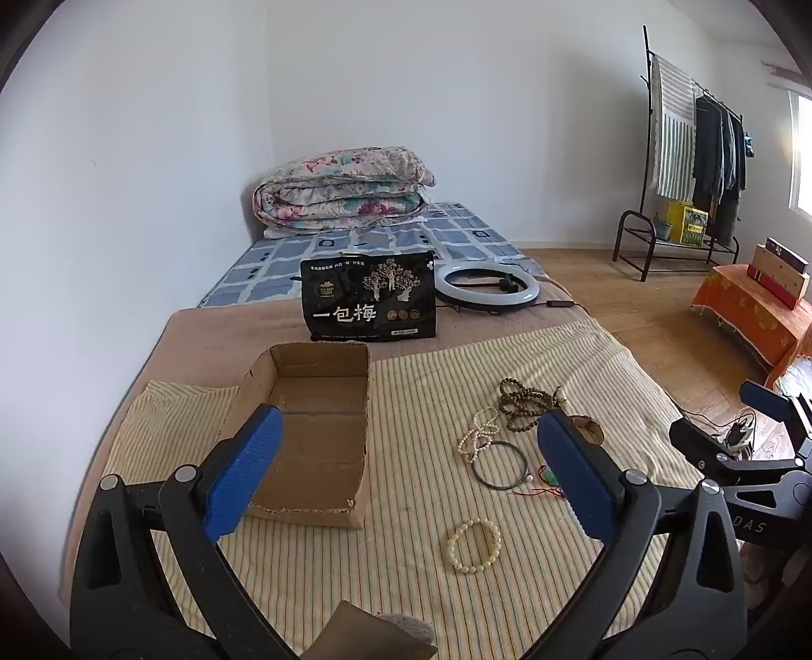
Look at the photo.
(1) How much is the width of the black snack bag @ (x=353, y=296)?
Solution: 15.2 centimetres
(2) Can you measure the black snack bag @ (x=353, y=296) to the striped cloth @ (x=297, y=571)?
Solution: 43.7 centimetres
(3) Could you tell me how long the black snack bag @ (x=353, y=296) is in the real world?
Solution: 23.5 centimetres
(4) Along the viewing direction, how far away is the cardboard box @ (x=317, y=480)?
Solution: 32.3 centimetres
